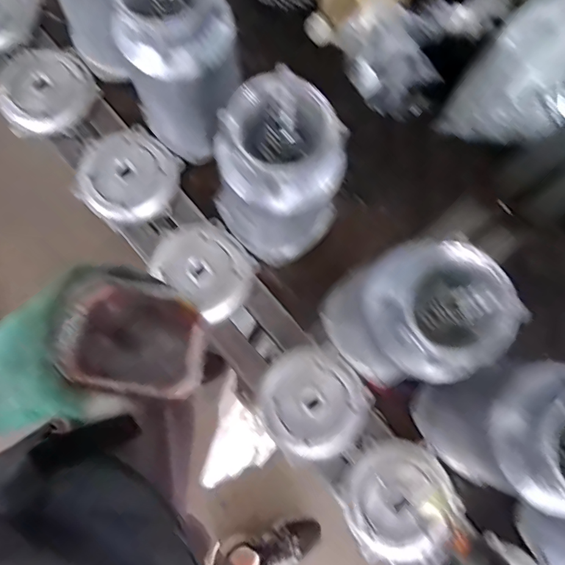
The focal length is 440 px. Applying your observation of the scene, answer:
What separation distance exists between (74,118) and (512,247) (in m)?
0.621

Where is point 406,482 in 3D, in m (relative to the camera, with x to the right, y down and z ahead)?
(0.141, 0.227, 0.496)

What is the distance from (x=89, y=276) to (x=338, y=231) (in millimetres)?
354

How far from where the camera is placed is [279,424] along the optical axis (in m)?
0.518

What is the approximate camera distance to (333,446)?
1.702ft

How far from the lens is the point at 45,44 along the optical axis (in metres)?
0.633

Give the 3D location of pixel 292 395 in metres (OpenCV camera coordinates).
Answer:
(0.012, 0.134, 0.520)

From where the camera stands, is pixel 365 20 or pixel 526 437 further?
pixel 365 20

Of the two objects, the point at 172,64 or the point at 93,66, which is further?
the point at 93,66

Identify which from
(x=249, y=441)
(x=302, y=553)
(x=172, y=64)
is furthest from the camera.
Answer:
(x=302, y=553)

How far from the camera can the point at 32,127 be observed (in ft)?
1.917

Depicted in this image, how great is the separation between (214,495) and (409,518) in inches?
35.27

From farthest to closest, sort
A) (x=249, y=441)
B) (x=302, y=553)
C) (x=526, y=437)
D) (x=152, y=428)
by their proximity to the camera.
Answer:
(x=302, y=553) → (x=249, y=441) → (x=152, y=428) → (x=526, y=437)

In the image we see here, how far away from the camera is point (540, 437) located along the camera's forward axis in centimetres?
34.3

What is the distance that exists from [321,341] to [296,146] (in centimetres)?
25.9

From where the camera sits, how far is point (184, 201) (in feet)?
1.910

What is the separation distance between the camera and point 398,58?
0.564 m

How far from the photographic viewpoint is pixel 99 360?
0.358 metres

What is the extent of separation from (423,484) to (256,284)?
302 millimetres

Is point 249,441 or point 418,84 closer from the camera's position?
point 418,84

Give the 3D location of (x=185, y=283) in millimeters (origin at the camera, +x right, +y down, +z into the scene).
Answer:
(-120, 1, 538)

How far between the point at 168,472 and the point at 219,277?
0.803 feet

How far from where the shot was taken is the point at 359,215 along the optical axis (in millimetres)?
595
